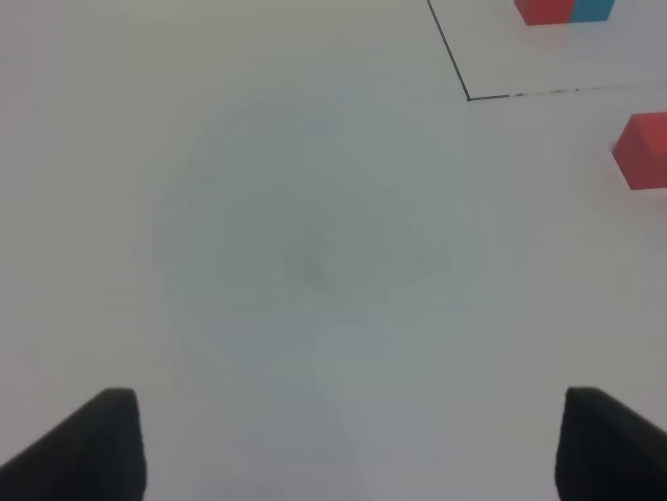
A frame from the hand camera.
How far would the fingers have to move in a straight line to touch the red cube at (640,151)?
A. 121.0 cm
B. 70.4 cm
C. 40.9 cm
C. 40.9 cm
